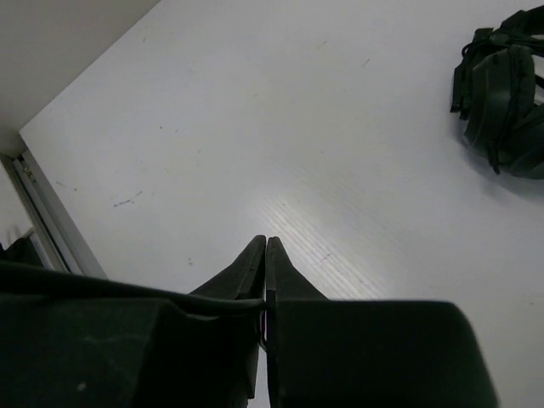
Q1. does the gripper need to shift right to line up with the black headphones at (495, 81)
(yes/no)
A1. Yes.

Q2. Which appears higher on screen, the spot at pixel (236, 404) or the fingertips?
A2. The fingertips.

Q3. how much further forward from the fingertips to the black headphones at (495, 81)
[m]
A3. 0.155 m.

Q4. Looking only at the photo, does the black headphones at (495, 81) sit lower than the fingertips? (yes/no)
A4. No.

